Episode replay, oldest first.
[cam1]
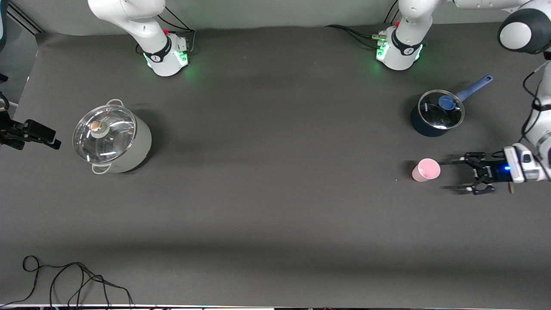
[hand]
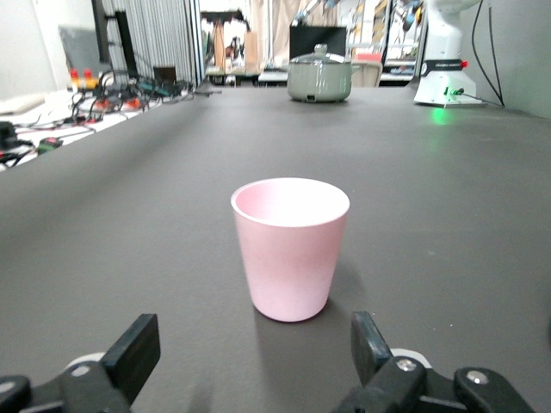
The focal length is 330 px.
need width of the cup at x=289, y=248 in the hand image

The cup at x=289, y=248 in the hand image: about 6.4 cm.

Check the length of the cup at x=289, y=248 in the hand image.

Roughly 10.2 cm at its longest.

